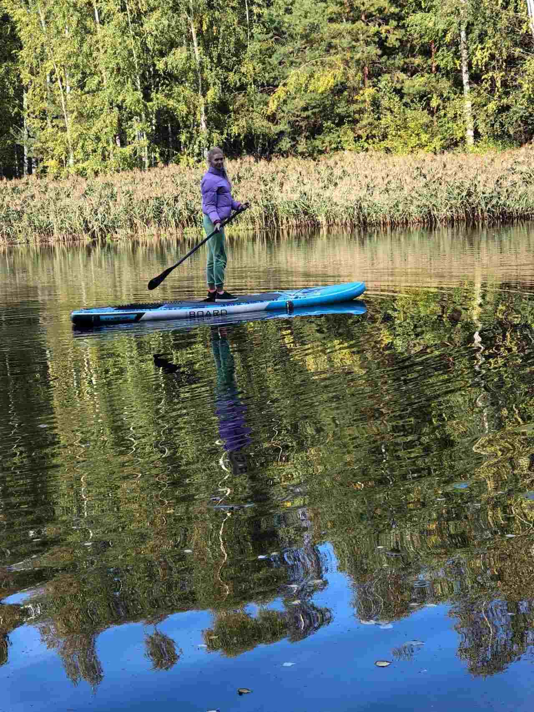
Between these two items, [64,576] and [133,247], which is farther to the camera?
[133,247]

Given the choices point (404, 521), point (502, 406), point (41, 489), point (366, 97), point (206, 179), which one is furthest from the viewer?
point (366, 97)

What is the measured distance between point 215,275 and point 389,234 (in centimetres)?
1251

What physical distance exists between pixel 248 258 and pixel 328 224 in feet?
22.5

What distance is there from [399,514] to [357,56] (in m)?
40.2

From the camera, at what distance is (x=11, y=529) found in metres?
4.84

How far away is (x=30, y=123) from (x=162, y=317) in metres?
43.7

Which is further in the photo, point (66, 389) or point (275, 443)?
point (66, 389)

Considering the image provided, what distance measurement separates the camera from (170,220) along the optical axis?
2803cm

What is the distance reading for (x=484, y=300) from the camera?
12.0 metres

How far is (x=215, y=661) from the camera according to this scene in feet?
11.3

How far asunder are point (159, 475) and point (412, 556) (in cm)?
194

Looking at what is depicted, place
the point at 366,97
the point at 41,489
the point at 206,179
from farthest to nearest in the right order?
1. the point at 366,97
2. the point at 206,179
3. the point at 41,489

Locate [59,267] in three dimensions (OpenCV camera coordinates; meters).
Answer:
(-4.63, -1.98, 21.19)

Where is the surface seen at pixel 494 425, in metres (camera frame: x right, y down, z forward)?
(1.45, 0.44, 6.03)

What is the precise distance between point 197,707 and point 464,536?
1637 mm

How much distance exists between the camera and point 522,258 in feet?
53.9

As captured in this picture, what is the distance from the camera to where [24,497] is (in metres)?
5.36

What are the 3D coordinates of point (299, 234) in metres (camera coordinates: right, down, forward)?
(0.90, -3.37, 26.31)

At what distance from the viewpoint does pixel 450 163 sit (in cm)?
2588

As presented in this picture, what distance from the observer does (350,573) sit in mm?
4035

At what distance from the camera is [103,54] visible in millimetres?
42344

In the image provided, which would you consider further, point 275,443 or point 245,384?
point 245,384
